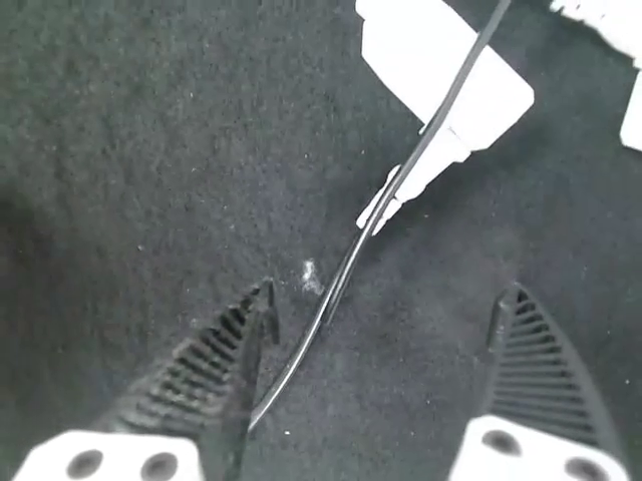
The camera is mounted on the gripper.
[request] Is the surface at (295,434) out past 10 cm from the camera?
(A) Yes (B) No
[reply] A
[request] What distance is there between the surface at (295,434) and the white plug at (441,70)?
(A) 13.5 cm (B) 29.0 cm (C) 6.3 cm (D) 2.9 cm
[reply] A
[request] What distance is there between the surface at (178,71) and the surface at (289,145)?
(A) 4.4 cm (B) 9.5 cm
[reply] A
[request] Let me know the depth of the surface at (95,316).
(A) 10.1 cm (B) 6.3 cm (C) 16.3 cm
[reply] C
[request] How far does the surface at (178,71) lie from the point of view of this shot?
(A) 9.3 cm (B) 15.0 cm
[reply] B
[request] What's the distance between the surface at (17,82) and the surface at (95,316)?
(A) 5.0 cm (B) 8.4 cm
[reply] B
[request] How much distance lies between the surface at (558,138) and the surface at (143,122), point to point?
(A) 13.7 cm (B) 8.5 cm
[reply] A
